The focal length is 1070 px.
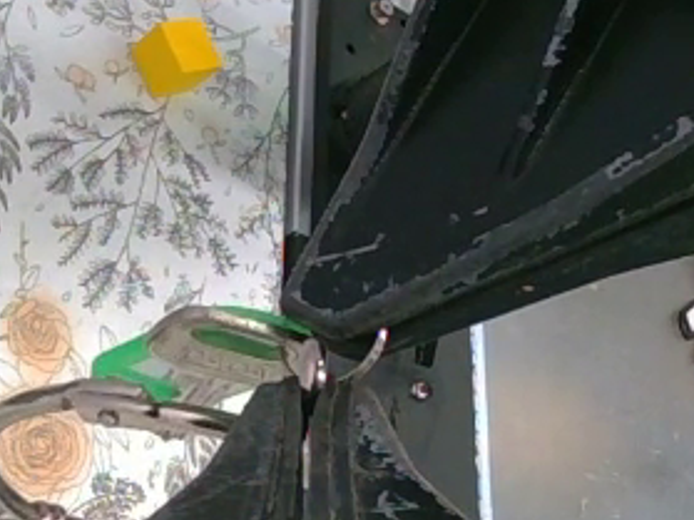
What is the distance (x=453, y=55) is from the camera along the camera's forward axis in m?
0.164

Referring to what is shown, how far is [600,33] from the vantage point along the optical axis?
0.510ft

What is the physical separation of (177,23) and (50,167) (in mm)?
91

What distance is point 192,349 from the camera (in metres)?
0.167

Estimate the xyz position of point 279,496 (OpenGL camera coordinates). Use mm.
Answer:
(-6, -22, -97)

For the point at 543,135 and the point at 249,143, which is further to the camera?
the point at 249,143

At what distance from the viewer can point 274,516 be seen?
0.304 ft

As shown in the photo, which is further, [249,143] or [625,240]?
[249,143]

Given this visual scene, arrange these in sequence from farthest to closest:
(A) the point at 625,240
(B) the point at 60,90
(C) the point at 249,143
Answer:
(C) the point at 249,143, (B) the point at 60,90, (A) the point at 625,240

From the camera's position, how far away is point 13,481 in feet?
1.231

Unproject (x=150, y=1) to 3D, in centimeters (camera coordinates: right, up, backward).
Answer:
(-9.3, 12.2, -50.4)

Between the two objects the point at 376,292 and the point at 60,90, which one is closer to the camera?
the point at 376,292

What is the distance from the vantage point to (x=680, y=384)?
70.1cm

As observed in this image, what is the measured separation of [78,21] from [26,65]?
0.129 ft

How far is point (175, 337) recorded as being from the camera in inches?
6.58

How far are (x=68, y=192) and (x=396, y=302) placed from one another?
31.0 centimetres

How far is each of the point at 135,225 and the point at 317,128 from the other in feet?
0.422

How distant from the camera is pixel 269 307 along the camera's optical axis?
48.6 centimetres

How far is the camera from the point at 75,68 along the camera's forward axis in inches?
18.06

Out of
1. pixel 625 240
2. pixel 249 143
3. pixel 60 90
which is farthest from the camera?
pixel 249 143

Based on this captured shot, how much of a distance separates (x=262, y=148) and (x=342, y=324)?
37.4 centimetres

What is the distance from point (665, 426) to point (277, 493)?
61.4cm

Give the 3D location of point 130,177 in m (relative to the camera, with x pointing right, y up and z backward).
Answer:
(-0.093, 0.035, -0.459)
